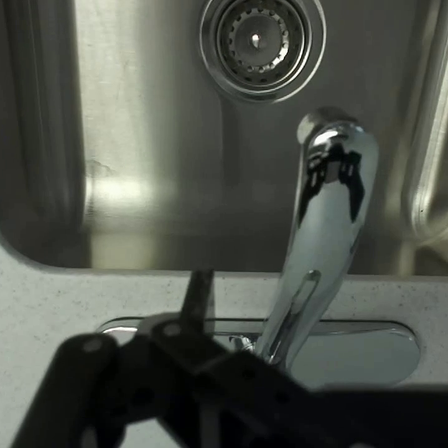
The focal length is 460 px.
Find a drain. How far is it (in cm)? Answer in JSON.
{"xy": [262, 35], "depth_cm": 43.2}
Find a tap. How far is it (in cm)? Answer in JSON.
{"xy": [340, 151], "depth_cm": 14.8}
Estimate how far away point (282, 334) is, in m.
0.234
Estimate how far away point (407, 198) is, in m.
0.469
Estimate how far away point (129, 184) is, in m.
0.451
